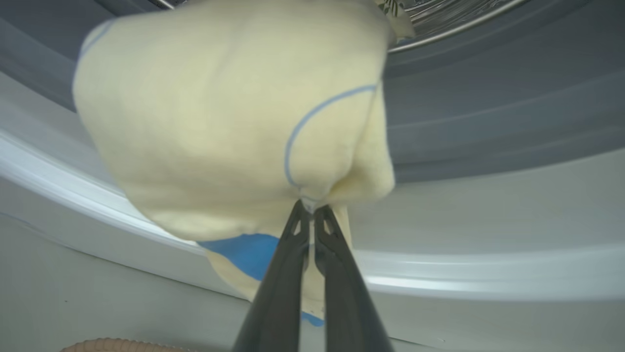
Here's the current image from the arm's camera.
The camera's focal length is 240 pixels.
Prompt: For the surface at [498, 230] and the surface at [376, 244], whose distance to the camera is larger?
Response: the surface at [376, 244]

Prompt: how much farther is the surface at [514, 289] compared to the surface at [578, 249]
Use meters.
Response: 0.021 meters

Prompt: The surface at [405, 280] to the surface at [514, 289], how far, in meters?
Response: 0.052 meters

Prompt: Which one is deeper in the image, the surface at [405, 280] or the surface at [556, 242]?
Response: the surface at [405, 280]

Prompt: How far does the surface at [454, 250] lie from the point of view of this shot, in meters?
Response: 0.122 meters

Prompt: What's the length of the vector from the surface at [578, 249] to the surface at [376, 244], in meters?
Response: 0.088 meters

